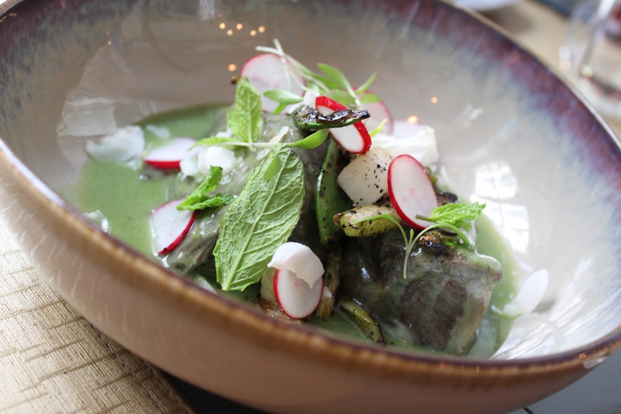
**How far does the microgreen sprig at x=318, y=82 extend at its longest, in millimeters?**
I'd put the microgreen sprig at x=318, y=82 at 50 mm.

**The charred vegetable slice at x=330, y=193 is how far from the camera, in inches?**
12 in, roughly.

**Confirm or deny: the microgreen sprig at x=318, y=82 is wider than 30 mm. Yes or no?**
No.

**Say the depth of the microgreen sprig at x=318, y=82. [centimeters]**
About 34 cm.

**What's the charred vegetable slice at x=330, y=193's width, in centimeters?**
1 cm

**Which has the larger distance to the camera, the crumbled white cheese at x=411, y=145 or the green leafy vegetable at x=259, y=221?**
I'd go with the crumbled white cheese.

